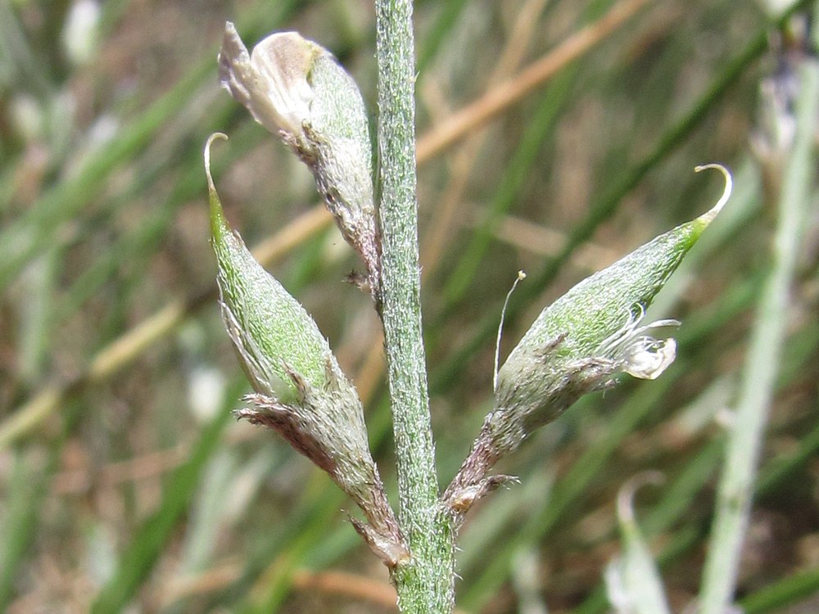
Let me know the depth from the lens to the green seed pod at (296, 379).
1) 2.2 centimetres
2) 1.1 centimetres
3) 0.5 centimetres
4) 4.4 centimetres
4
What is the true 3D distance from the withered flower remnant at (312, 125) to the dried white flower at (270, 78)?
0.2 centimetres
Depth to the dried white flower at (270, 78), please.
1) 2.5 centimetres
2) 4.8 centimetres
2
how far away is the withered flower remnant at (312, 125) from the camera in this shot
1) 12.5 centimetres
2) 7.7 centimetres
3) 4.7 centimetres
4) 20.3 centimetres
3
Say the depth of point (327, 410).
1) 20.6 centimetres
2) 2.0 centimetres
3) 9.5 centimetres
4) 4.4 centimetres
4
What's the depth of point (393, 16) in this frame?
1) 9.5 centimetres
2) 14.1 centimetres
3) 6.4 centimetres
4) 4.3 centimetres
4
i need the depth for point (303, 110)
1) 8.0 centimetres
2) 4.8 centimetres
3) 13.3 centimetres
2
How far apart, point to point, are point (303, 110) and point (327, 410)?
1.1 centimetres
